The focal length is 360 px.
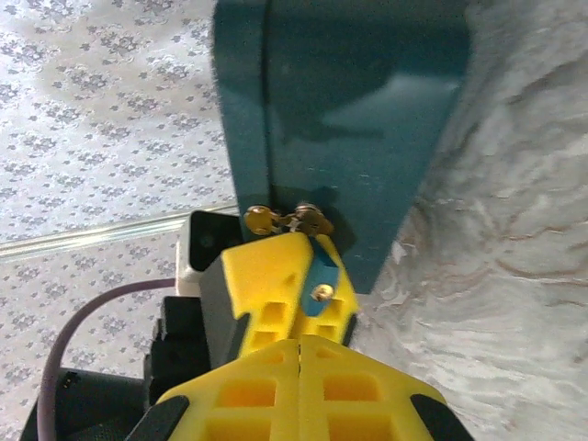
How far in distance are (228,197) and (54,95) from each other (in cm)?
44.9

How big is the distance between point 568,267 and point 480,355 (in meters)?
0.09

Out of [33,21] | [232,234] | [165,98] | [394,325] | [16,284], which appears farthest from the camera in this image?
[16,284]

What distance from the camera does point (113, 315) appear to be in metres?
0.83

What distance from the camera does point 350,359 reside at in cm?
7.8

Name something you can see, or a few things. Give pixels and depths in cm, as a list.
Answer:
- padlock (315, 274): 14.4 cm
- box (339, 110): 11.0 cm

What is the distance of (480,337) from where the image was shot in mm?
197

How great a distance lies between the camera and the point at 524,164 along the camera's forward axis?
0.15 m

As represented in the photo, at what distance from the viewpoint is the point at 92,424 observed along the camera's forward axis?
19.4 cm

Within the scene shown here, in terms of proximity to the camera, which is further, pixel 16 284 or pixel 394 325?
pixel 16 284

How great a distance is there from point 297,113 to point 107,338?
0.86 m

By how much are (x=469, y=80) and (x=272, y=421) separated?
0.17 meters

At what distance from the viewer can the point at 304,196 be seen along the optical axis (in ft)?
0.50

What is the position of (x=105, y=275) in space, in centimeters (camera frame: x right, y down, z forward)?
(-46.6, 13.3, 87.5)

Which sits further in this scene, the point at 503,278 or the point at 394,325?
the point at 394,325

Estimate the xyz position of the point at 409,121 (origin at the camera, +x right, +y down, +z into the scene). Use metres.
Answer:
(0.034, -0.030, 0.107)

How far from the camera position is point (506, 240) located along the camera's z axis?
0.17 m

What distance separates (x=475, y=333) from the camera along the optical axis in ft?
0.66
